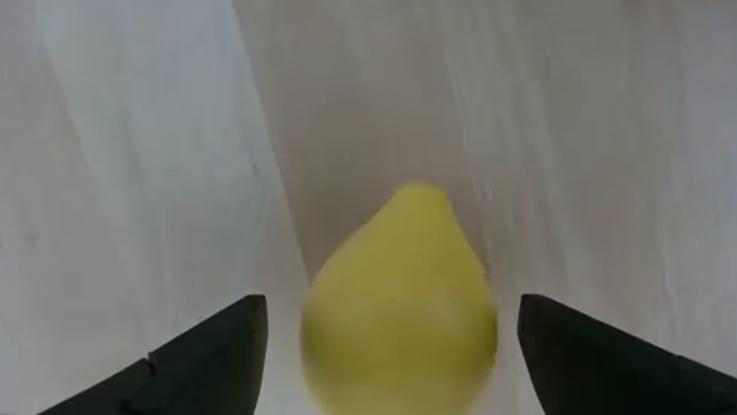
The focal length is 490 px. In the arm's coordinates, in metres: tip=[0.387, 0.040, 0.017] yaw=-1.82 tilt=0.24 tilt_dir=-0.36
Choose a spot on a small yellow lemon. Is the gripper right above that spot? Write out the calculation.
Small yellow lemon: at (398, 322)
Going straight down, the gripper lands at: (398, 321)
Offset right in the image: about -0.002 m
Offset up in the image: about 0.005 m
Image right, in the arm's axes = (cos(yaw), sin(yaw)) = (cos(-1.82), sin(-1.82)) = (-0.247, -0.969)
Image up, in the arm's axes = (-sin(yaw), cos(yaw)) = (0.969, -0.247)
Move = offset right * image right + offset up * image up = -0.002 * (-0.247, -0.969) + 0.005 * (0.969, -0.247) = (0.005, 0.001) m
New position = tip + move = (0.387, 0.040) + (0.005, 0.001) = (0.392, 0.041) m
Distance to move = sqrt(0.005^2 + 0.001^2) = 0.005 m
Lined up (within 0.02 m)? 0.005 < 0.02, so yes
